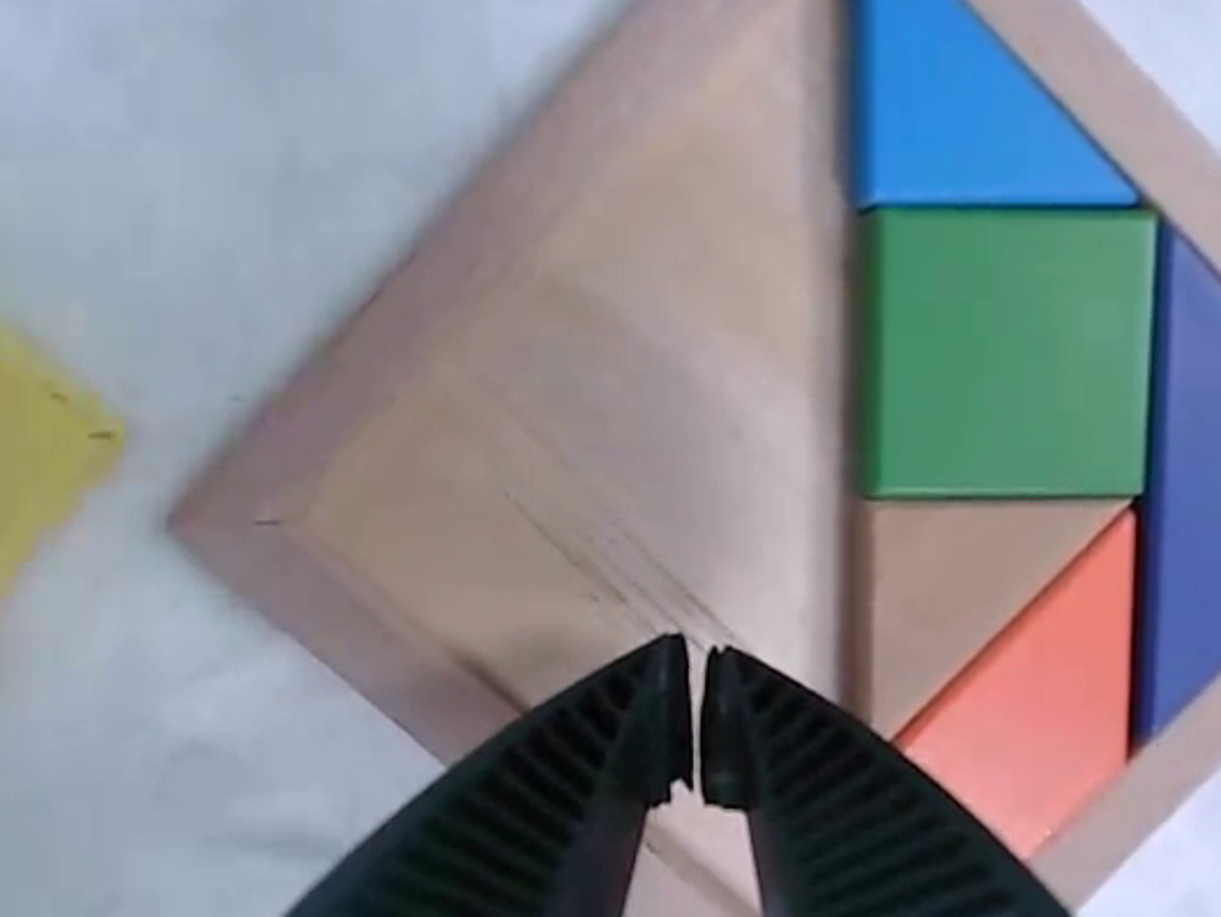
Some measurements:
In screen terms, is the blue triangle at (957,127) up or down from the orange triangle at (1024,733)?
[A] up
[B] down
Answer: A
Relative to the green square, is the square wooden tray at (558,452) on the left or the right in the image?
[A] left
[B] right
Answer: A
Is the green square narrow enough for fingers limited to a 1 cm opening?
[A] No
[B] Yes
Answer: A
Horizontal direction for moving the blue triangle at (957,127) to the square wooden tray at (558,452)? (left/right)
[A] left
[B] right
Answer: A
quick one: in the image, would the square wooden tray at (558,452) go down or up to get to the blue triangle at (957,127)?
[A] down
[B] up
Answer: B
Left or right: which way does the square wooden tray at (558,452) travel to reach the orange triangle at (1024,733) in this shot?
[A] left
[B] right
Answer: B
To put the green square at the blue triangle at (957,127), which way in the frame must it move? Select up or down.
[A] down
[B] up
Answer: B
